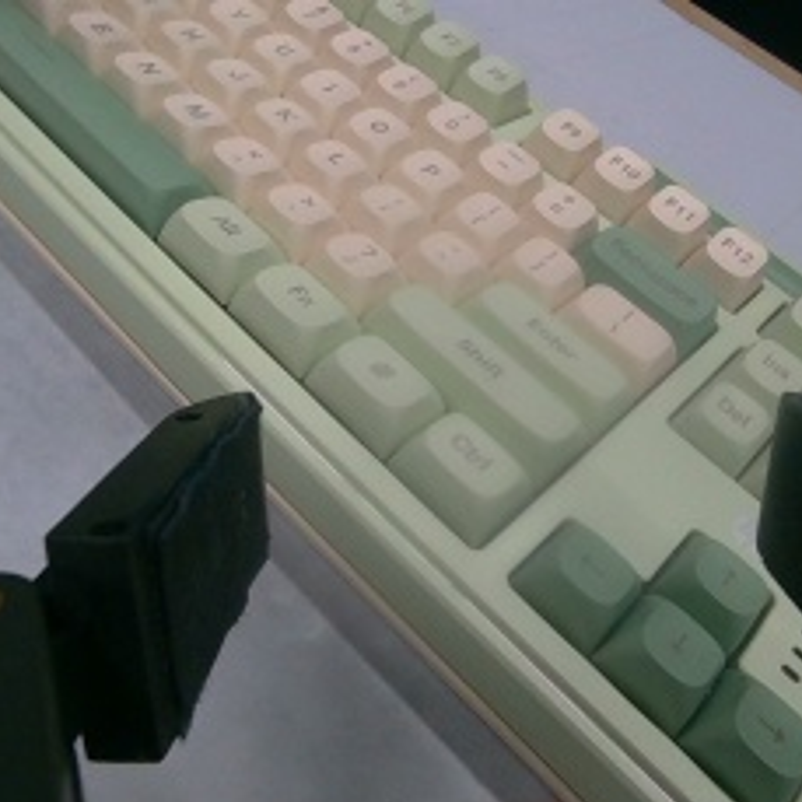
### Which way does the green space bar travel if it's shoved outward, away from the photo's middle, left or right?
left

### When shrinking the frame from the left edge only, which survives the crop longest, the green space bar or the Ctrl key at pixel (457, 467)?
the Ctrl key

